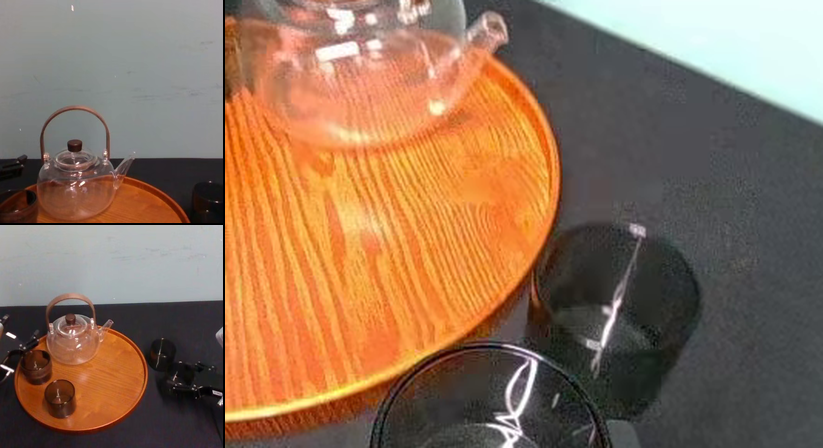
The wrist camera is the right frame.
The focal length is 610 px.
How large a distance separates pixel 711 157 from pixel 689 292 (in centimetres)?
16.1

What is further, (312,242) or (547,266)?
(312,242)

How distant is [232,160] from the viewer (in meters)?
0.355

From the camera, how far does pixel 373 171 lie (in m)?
0.356

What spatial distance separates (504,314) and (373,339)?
0.204 ft

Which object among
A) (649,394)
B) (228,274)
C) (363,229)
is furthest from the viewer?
(363,229)

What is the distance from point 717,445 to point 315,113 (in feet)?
0.873

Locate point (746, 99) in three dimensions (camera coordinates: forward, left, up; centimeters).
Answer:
(43.4, -15.1, 8.5)

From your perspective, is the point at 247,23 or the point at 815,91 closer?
the point at 247,23

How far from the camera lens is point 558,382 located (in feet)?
0.606

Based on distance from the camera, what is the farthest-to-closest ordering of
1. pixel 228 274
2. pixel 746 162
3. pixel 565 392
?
pixel 746 162, pixel 228 274, pixel 565 392

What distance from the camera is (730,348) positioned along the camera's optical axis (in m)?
0.287

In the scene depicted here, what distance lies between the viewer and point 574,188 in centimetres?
35.8

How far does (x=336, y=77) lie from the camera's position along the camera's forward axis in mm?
329

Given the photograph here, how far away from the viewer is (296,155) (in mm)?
362

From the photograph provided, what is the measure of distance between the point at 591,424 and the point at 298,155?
26.3 cm

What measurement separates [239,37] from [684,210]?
10.88 inches

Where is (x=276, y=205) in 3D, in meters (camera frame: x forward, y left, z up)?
(0.331, 0.139, 0.011)

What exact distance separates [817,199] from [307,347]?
293 millimetres

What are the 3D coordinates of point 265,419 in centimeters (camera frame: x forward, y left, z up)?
(22.6, 10.1, -7.7)

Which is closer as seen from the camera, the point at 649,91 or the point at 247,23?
the point at 247,23

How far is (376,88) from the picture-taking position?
0.335 metres

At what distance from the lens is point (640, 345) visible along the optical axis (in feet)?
0.934
